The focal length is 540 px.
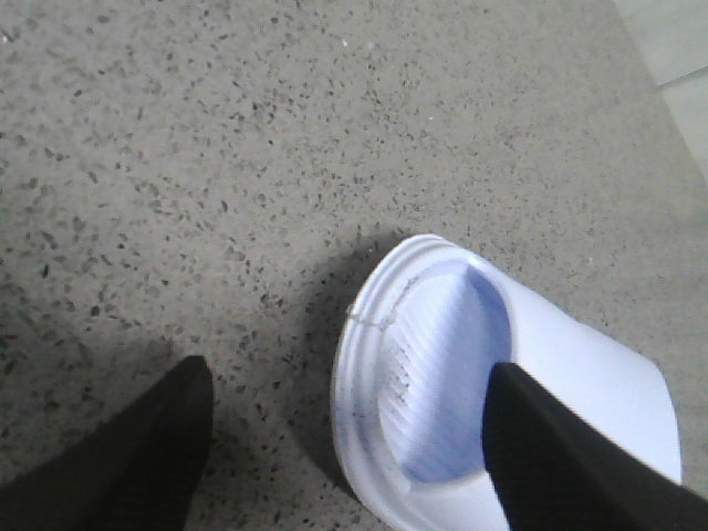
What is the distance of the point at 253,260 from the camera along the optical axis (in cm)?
15.8

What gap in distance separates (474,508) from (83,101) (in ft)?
0.475

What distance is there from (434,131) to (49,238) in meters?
0.155

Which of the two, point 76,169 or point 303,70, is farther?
point 303,70

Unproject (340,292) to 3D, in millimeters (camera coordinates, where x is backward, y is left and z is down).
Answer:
(-179, 5, 16)

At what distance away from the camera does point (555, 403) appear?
0.316ft

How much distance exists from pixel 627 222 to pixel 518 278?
15.1cm

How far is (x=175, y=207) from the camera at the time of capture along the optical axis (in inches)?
5.68

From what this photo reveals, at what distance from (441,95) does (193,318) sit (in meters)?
0.151

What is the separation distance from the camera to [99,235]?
130 millimetres

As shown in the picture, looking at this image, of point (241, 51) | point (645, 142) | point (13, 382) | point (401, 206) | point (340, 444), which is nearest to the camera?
point (13, 382)

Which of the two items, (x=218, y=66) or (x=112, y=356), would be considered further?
(x=218, y=66)

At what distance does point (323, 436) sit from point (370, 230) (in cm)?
7.1

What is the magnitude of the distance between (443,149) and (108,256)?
5.77 inches

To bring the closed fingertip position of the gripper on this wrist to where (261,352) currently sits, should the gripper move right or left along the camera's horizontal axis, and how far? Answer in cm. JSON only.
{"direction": "left", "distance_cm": 2.6}

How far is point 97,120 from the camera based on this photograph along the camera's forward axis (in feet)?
0.441

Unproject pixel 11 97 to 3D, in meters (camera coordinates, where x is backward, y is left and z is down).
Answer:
(-0.122, 0.076, -0.032)

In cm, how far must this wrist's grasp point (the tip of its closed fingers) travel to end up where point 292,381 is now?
4.8

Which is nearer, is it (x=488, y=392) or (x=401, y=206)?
(x=488, y=392)

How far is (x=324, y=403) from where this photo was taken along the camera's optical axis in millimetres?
167

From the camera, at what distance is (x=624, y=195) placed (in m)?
0.367

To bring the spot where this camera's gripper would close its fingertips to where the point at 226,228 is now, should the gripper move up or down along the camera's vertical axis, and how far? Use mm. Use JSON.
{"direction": "up", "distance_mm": 37}

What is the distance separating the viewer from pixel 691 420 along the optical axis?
1.252 feet

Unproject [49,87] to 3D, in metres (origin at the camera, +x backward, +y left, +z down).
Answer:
(-0.128, 0.071, -0.036)

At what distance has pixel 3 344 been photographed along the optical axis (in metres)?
0.113

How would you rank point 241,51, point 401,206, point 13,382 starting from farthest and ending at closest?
point 401,206, point 241,51, point 13,382

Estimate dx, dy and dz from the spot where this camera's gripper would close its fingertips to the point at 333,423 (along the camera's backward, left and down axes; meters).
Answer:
(-0.030, 0.005, 0.015)
